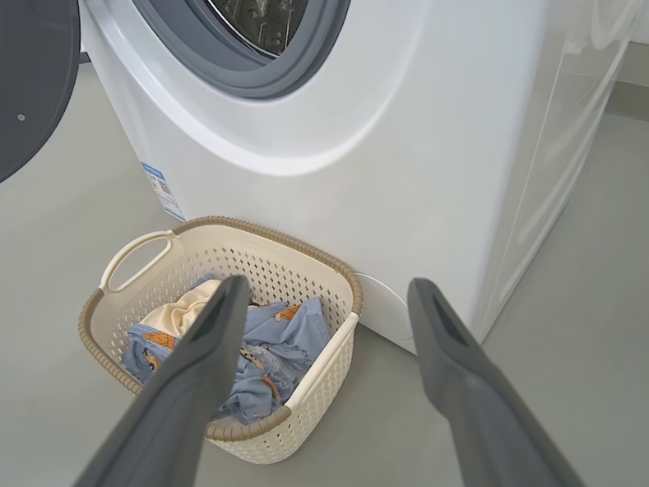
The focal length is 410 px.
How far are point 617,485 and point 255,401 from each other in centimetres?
35.0

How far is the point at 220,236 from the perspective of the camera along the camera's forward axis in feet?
1.79

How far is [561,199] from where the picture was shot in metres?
0.56

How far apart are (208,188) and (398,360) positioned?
335 millimetres

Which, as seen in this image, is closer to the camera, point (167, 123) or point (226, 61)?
point (226, 61)

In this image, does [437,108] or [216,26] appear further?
[216,26]

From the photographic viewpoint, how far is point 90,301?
1.458 feet

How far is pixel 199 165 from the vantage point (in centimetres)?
53.5

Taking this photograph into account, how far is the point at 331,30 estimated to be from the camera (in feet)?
0.98

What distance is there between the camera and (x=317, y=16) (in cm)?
29.4

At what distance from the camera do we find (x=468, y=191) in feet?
0.96

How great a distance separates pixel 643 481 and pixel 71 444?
59.3cm

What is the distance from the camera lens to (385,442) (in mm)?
442

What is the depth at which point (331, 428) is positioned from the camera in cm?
45.8

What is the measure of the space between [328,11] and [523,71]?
14.5 cm

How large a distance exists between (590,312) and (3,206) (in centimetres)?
105.9

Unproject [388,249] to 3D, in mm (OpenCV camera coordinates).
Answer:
(61, 5, 394)

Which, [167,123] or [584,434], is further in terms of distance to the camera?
[167,123]

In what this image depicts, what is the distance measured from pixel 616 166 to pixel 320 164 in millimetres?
640

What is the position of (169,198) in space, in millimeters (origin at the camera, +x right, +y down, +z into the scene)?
(-260, -76, 685)

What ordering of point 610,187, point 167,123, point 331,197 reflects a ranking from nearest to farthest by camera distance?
point 331,197
point 167,123
point 610,187

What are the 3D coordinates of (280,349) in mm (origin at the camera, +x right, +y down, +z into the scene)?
(-49, 118, 468)

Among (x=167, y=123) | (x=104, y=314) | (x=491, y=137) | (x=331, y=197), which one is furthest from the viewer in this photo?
(x=167, y=123)
